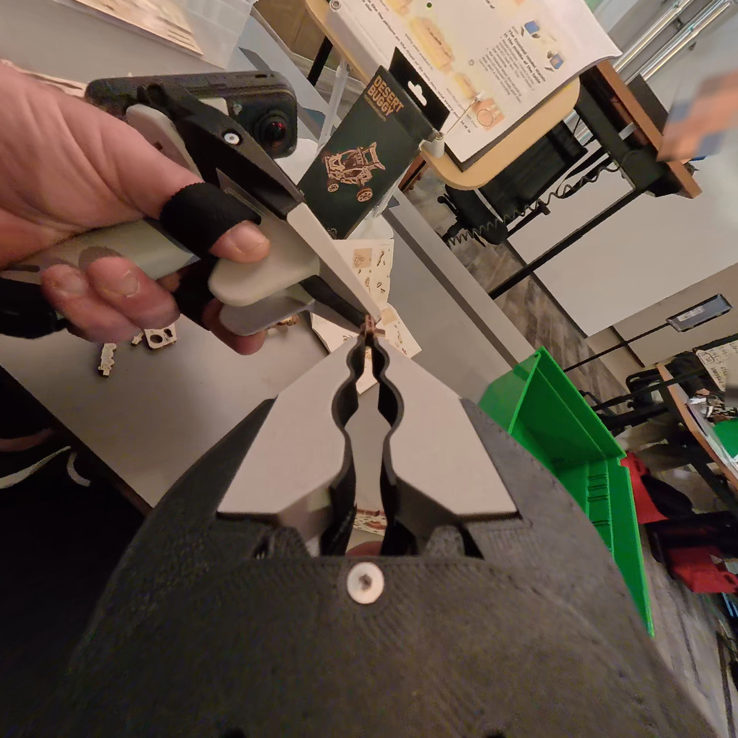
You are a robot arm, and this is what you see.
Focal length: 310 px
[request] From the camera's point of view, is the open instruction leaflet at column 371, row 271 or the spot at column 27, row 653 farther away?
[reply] The open instruction leaflet at column 371, row 271.
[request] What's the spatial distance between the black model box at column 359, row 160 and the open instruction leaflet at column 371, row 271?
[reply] 13.7 cm.
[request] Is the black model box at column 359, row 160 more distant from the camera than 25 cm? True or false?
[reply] True.
